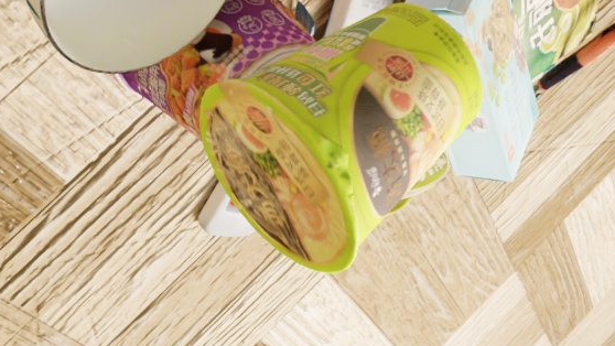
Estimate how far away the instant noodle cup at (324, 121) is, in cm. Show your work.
Edge pixels: (436, 14), (251, 224)
Actual size ~ 14.7 cm
Size in the image = sqrt((436 - 251)**2 + (224 - 14)**2) = 280 px
Focal length ~ 1010 px
Distance = focal length * actual size / size in the image = 1010 * 14.7 / 280 = 53.0 cm
